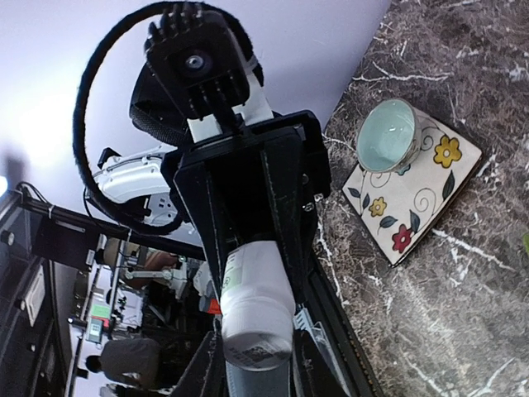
If a divider were set up midway between the flower-printed tile at column 399, row 204 and the white bottle at column 258, row 303, which compartment would the flower-printed tile at column 399, row 204 end up in, from the camera's view: left or right?
=> Right.
A vertical line sweeps across the photo from left to right. Which does it reach last, the flower-printed tile at column 399, row 204 or the white bottle at column 258, row 303?
=> The flower-printed tile.
In a coordinate system for this image where y increases upward, would the white bottle at column 258, row 303 get a lower y value than the flower-printed tile at column 399, row 204?
=> Yes.
